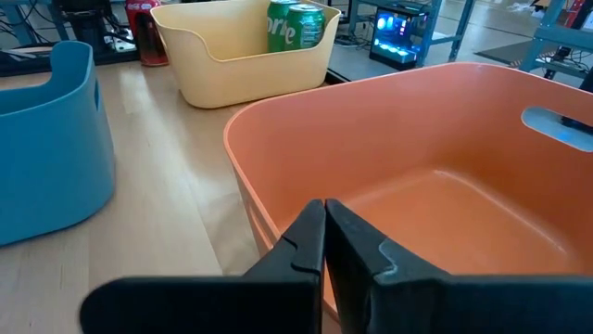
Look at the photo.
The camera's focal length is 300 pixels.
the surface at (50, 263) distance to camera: 0.237 metres
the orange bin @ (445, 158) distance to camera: 0.329 metres
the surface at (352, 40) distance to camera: 3.716 metres
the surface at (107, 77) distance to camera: 0.558 metres
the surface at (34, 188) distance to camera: 0.225 metres
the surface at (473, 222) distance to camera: 0.278 metres
